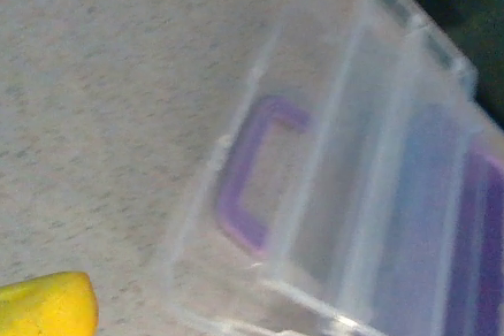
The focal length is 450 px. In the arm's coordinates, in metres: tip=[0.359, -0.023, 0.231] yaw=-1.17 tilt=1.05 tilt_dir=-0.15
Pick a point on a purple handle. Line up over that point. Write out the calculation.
Purple handle: at (237, 221)
Where the gripper would land: (50, 297)
Offset right in the image ≈ 0.119 m
Offset up in the image ≈ 0.057 m
Image right, in the arm's axes = (cos(yaw), sin(yaw)) = (cos(-1.17), sin(-1.17)) = (0.390, -0.921)
Image up, in the arm's axes = (-sin(yaw), cos(yaw)) = (0.921, 0.390)
Move = offset right × image right + offset up × image up = 0.119 × (0.390, -0.921) + 0.057 × (0.921, 0.390) = (0.099, -0.087) m
Goal = tip + move = (0.359, -0.023) + (0.099, -0.087) = (0.458, -0.110) m
Distance to move = √(0.099² + (-0.087)²) = 0.132 m
Lined up before moving (within 0.02 m)? 0.132 ≥ 0.02, so no
